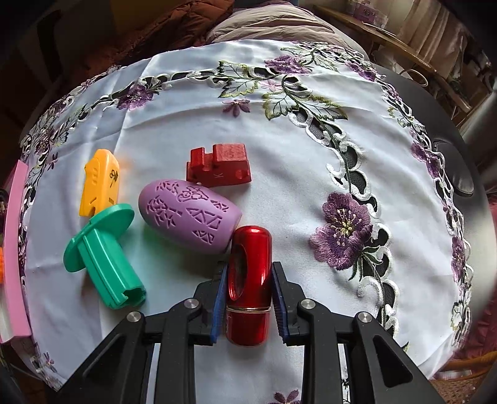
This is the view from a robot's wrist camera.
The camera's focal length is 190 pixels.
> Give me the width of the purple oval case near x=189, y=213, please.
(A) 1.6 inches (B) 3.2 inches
A
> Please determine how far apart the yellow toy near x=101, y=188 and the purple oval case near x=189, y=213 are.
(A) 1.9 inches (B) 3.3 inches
B
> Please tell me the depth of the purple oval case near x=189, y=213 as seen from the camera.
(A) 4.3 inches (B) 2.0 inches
A
